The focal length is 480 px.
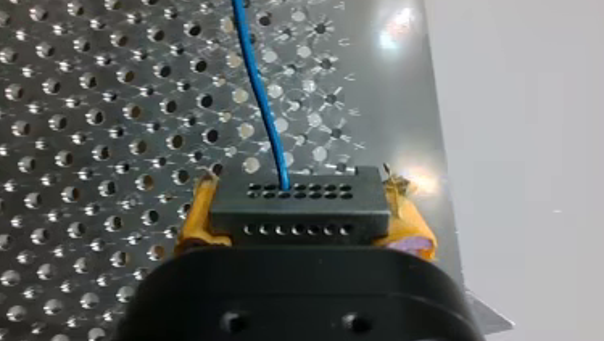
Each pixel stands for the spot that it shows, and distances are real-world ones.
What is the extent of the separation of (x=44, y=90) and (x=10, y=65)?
24 millimetres

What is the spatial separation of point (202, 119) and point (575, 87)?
9.17 inches

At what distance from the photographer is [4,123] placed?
269 mm

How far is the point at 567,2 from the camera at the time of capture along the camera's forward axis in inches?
12.06

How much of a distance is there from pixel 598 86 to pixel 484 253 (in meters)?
0.128

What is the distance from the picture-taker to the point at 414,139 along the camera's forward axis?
0.295 meters

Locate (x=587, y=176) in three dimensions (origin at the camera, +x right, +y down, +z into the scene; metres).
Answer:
(0.181, 0.004, 0.310)

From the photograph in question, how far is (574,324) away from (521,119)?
0.447 ft

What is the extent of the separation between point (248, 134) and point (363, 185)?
0.167 m

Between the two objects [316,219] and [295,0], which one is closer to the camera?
[316,219]

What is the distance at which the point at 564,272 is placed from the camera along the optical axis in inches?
12.26

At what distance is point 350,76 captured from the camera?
28.6 cm

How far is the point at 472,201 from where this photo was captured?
0.305m

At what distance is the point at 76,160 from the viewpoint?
0.890ft

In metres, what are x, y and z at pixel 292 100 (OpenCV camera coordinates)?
(-0.006, -0.041, 0.282)

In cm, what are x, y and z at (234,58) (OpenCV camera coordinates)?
(-3.9, -6.4, 27.8)

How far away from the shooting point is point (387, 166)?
0.967 ft

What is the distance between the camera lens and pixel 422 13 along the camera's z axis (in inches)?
11.48

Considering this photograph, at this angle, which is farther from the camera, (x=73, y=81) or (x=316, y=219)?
(x=73, y=81)

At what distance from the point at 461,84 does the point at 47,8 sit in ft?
0.811
